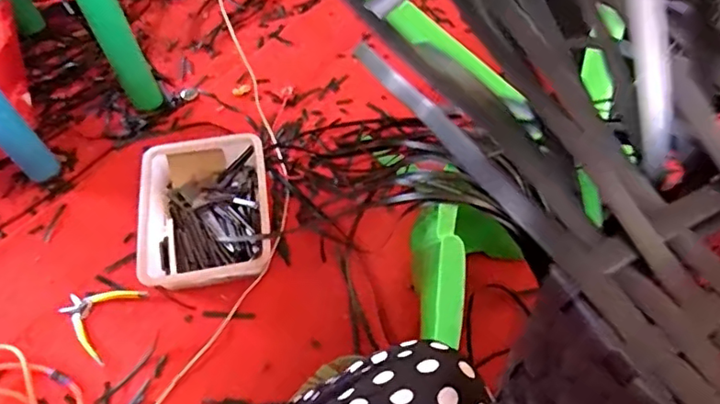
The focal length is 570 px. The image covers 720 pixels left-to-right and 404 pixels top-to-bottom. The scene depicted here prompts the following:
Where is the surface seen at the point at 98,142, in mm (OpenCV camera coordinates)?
(-514, -117, 1115)

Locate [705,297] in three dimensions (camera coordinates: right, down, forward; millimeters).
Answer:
(98, 27, 161)

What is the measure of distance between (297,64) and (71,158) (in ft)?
1.62

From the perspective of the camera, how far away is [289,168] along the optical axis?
1.07 metres

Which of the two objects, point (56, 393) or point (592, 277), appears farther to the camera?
point (56, 393)

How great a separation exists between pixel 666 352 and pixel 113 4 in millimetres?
1071

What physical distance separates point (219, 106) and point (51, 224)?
0.40 metres

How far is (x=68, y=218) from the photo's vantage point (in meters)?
1.04

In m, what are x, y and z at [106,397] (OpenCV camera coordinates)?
(-0.388, 0.298, 0.866)

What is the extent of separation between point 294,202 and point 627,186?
0.88 metres

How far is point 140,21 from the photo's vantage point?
1350 mm

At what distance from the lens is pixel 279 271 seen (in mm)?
944

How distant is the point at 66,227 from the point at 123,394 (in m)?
0.35

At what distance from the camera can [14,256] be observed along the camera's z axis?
1.00m

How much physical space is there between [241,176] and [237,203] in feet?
0.19

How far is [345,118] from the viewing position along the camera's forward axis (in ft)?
3.71

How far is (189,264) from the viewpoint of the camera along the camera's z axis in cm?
95.2

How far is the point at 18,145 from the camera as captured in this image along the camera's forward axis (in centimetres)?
102.9

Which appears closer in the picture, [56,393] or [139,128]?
[56,393]

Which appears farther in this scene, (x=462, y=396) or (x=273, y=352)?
(x=273, y=352)

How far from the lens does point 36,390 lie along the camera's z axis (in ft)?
2.85

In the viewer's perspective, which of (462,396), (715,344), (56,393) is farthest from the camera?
(56,393)

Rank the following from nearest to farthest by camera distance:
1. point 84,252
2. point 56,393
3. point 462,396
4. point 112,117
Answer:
1. point 462,396
2. point 56,393
3. point 84,252
4. point 112,117
